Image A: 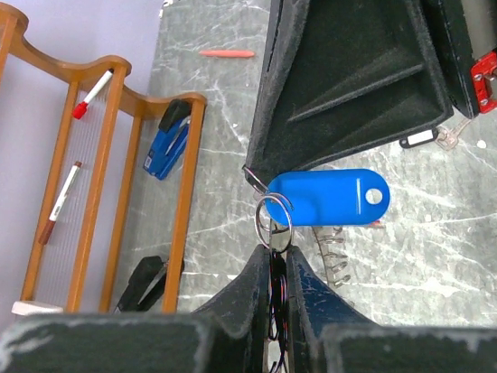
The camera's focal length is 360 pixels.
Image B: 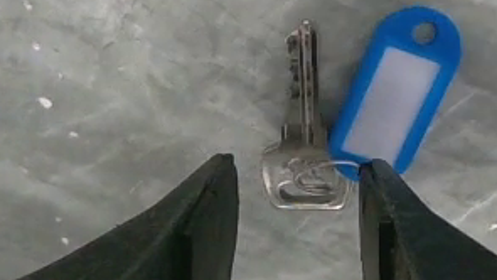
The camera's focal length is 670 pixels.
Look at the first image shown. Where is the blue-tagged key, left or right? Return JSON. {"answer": "right"}
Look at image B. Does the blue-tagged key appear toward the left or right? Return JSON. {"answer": "right"}
